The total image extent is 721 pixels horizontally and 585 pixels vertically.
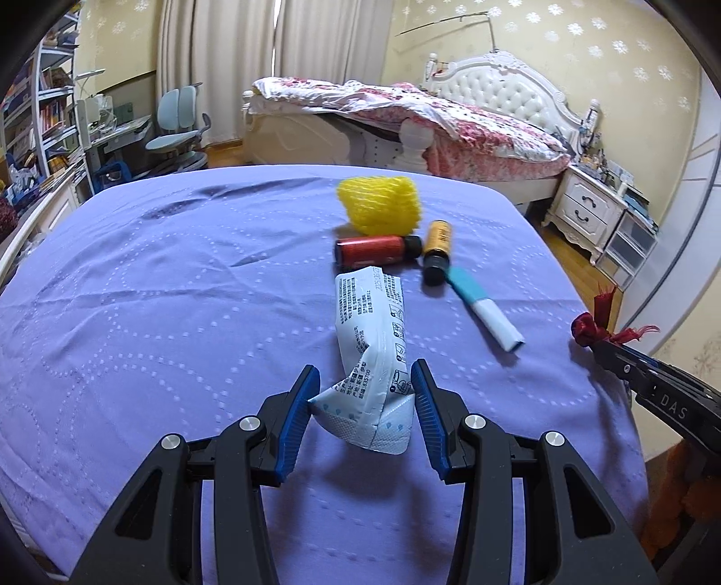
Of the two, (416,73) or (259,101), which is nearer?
(259,101)

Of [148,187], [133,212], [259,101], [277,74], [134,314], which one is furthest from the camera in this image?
[277,74]

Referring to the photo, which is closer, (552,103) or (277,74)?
(552,103)

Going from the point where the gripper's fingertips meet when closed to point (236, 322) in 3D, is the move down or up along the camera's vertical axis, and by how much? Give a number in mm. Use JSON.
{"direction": "up", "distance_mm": 22}

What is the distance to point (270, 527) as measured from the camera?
0.090 metres

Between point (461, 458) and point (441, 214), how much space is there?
27.7 cm

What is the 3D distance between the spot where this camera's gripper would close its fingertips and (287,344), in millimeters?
55

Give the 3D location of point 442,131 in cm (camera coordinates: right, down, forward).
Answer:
(21.1, -45.2, 60.6)

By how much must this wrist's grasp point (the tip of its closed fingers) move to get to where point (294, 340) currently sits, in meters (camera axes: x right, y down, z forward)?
(-0.041, -0.012, 0.033)

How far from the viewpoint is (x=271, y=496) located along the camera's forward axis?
10.1 centimetres

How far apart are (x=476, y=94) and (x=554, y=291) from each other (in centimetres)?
277.9

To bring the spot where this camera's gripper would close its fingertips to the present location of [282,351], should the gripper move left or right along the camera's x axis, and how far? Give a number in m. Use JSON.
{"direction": "left", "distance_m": 0.047}

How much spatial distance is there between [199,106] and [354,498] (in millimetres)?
2960

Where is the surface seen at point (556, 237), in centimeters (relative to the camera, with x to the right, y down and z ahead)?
(145.4, -48.9, 166.5)

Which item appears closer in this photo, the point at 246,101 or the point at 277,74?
the point at 246,101

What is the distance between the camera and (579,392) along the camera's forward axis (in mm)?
147

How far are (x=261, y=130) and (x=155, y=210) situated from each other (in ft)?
5.651

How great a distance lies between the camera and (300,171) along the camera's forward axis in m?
0.348

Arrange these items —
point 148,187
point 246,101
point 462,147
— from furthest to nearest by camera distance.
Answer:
1. point 246,101
2. point 462,147
3. point 148,187

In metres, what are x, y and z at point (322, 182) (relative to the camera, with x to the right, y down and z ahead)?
(-0.049, -0.148, 0.317)

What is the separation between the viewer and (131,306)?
161 millimetres

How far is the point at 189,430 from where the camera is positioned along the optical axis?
4.50 inches

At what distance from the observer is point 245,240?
0.750 feet

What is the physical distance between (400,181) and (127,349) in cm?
24.5

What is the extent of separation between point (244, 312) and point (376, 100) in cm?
84.9

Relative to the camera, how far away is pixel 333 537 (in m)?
0.090

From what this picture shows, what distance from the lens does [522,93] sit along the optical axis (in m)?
1.584
